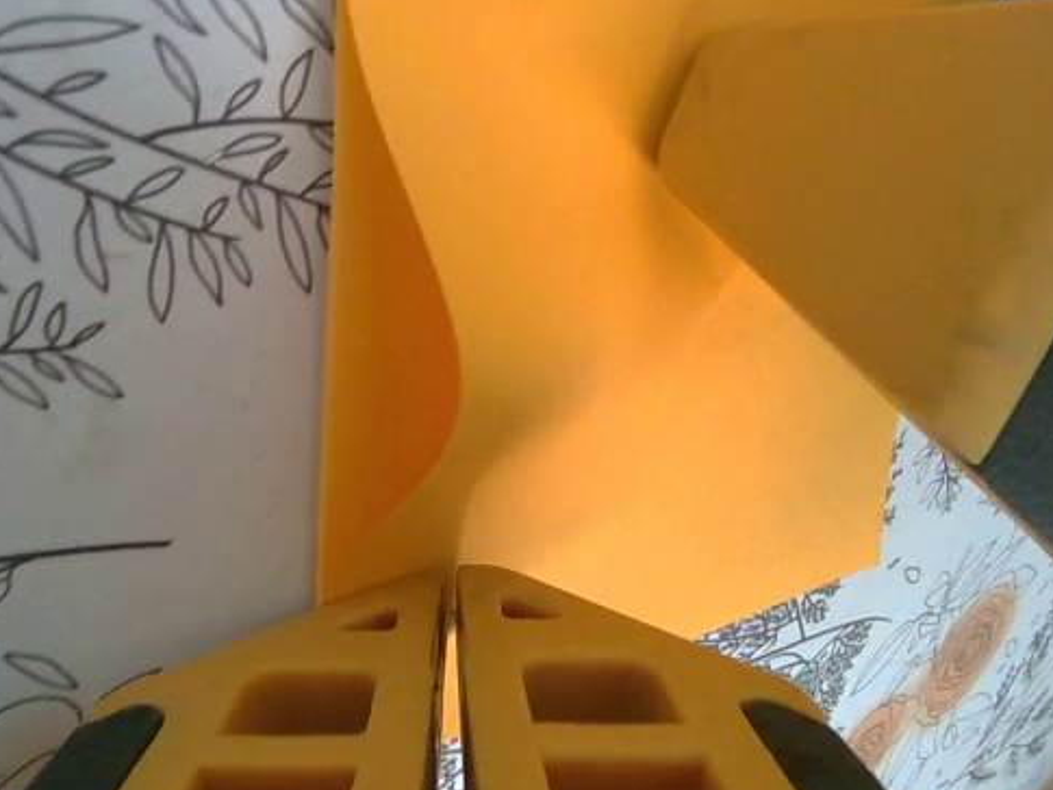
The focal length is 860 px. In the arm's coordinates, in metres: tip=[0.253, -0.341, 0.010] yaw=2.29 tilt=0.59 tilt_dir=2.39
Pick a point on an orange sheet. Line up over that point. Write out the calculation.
Orange sheet: pixel (574, 400)
Where the gripper would land: (448, 610)
Gap right in the picture ≈ 0.016 m
Gap up in the picture ≈ 0.021 m
Picture right, in the arm's axes = (cos(yaw), sin(yaw)) = (cos(2.29), sin(2.29)) = (-0.659, 0.752)
Picture up, in the arm's axes = (-sin(yaw), cos(yaw)) = (-0.752, -0.659)
Move = gap right * picture right + gap up * picture up = 0.016 * (-0.659, 0.752) + 0.021 * (-0.752, -0.659) = (-0.026, -0.002) m
Goal = tip + move = (0.253, -0.341) + (-0.026, -0.002) = (0.227, -0.343) m
Distance to move = sqrt((-0.026)^2 + (-0.002)^2) = 0.026 m
Lined up before the move (within 0.02 m)? 0.026 >= 0.02, so no
